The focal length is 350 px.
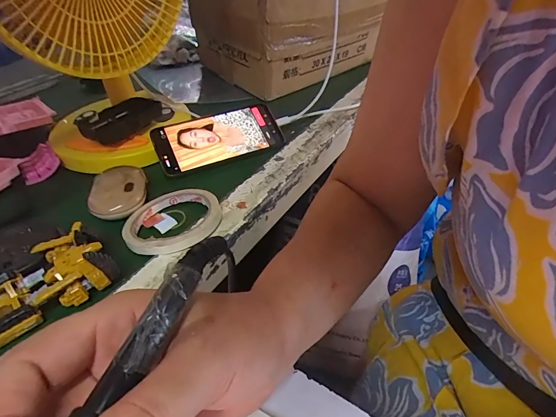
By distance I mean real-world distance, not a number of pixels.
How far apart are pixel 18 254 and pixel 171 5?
1.049 feet

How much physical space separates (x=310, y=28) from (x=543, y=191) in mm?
486

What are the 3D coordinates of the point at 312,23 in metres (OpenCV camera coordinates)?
(0.054, -0.291, 0.552)

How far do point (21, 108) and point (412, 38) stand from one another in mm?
603

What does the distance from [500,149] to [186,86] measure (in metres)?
0.754

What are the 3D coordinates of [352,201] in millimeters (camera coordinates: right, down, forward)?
(63, -6, 299)

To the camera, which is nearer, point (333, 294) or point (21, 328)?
point (333, 294)

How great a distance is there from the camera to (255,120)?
1.611ft

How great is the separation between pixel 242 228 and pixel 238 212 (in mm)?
20

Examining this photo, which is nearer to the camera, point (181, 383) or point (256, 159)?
point (181, 383)

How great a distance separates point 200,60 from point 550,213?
74.1 centimetres

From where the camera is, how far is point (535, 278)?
17.4 cm

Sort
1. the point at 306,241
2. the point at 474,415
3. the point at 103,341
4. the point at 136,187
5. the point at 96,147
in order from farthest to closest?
the point at 96,147 > the point at 136,187 > the point at 474,415 > the point at 306,241 > the point at 103,341

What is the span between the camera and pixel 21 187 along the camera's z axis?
43.4 centimetres

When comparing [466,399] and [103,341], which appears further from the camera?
[466,399]

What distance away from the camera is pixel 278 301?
187 mm

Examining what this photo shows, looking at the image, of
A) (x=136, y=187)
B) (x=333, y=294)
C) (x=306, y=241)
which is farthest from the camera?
(x=136, y=187)

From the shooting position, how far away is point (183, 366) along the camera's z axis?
0.408 ft

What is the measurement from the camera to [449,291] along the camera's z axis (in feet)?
1.128

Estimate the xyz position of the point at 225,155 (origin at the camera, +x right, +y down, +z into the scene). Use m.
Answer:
(-0.068, -0.069, 0.458)

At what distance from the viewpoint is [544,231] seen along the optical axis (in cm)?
16.6

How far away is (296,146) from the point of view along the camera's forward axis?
0.470 meters

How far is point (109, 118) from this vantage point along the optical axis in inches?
18.47
